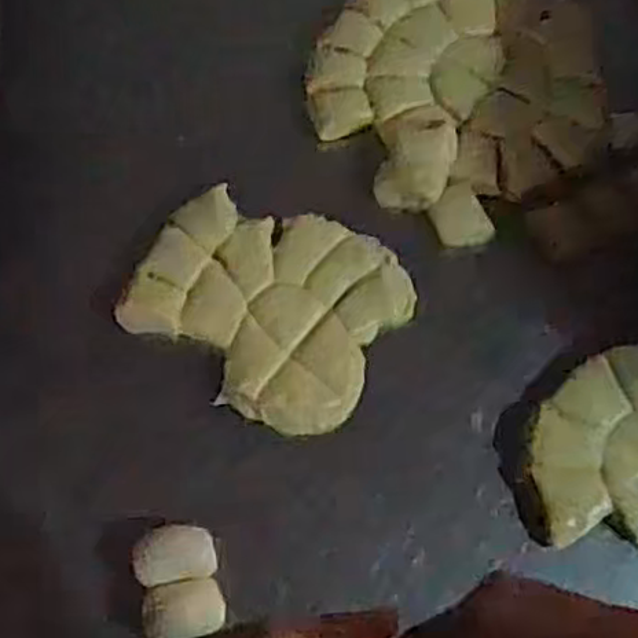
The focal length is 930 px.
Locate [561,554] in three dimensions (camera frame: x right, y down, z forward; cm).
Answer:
(13.5, 13.1, 52.6)

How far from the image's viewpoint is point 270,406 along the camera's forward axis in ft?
1.74

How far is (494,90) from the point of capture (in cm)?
61.2

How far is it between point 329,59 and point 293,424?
24.8 cm

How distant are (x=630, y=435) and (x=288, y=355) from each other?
202mm

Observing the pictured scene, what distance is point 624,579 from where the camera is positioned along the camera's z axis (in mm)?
528

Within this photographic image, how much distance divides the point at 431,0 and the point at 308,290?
22.5 cm

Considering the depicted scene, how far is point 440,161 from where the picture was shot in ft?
1.91

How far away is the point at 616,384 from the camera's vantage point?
21.67 inches

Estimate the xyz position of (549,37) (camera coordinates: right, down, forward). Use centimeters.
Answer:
(15.3, -18.7, 62.4)

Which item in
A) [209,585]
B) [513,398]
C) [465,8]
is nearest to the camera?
[209,585]

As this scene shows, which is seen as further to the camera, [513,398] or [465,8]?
[465,8]

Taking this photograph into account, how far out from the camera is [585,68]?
618 millimetres

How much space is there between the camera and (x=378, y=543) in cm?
52.7

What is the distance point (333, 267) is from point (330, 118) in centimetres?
10.4

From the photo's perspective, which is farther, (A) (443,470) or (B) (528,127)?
(B) (528,127)

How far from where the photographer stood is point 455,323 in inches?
22.45

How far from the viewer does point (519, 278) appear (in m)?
0.58

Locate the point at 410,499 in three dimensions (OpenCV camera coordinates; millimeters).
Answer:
(52, 103, 537)

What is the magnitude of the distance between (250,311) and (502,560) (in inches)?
7.86

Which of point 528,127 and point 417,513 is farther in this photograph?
point 528,127

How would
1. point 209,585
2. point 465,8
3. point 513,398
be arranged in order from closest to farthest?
point 209,585 < point 513,398 < point 465,8

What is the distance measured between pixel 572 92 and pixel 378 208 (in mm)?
154
